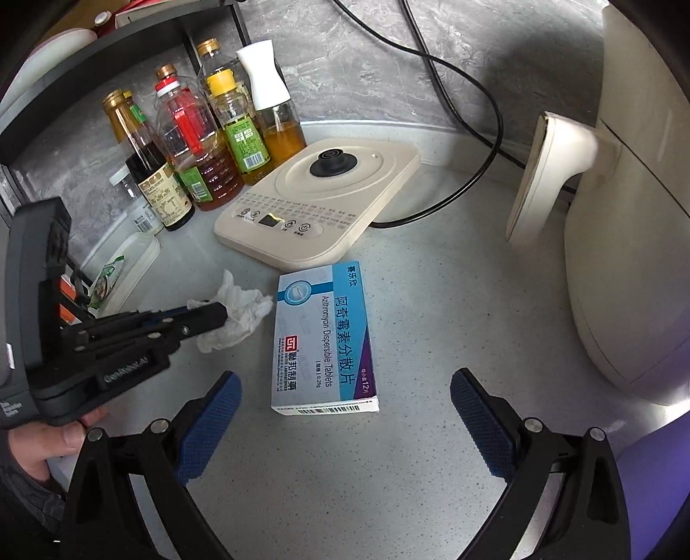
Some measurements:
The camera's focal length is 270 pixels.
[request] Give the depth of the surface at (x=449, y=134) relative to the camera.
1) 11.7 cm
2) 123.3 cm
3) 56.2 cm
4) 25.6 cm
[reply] 4
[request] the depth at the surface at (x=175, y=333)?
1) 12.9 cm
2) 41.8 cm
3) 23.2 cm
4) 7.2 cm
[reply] 1
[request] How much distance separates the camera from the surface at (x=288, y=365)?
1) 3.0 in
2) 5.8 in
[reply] 2
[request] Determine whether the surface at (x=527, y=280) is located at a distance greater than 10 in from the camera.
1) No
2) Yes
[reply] 1
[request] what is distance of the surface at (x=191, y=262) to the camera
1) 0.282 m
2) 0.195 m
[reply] 1
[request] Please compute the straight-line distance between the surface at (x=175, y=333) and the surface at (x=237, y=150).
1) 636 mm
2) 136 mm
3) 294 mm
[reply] 3
